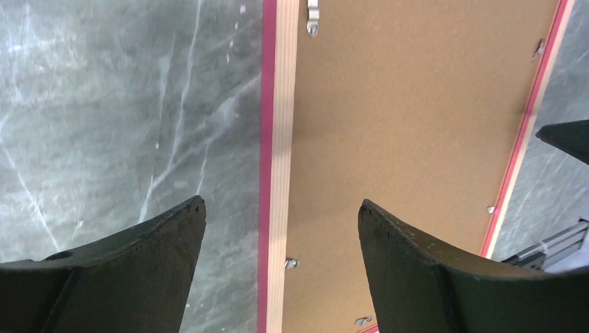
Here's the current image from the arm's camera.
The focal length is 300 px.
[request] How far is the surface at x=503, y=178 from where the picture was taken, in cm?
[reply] 36.8 cm
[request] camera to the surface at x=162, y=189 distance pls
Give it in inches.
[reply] 7.4 in
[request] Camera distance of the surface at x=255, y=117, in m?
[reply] 0.202 m
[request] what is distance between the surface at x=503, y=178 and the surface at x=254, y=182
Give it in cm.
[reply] 32.5 cm
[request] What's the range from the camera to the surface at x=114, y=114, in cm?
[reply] 16.2 cm
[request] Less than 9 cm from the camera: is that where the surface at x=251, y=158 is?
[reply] no
